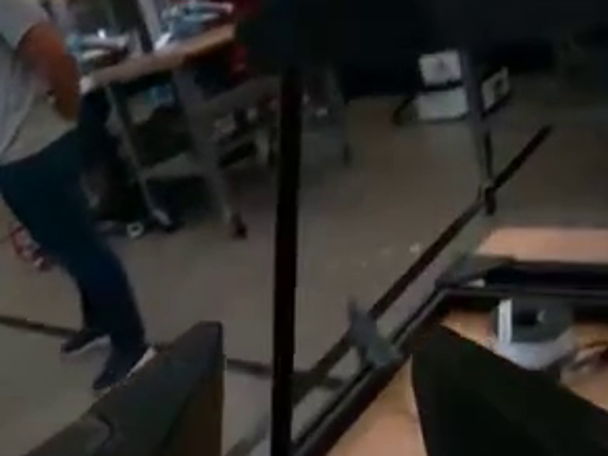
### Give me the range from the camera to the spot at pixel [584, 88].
Approximately 3.68 meters

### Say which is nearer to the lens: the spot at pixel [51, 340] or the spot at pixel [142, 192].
The spot at pixel [51, 340]

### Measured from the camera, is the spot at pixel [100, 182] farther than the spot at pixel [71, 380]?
Yes

